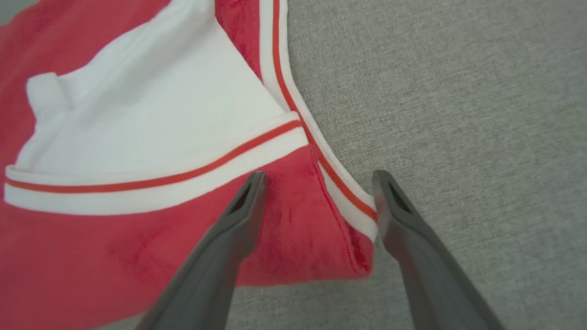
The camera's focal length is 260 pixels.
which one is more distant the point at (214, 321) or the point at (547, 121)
I think the point at (547, 121).
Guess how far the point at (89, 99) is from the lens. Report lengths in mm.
Its depth is about 143 mm.
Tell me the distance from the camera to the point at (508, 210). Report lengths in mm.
Looks like 102 mm.
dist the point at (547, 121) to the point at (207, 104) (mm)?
Best guess: 158 mm.
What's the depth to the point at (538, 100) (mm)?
I'd say 108 mm.
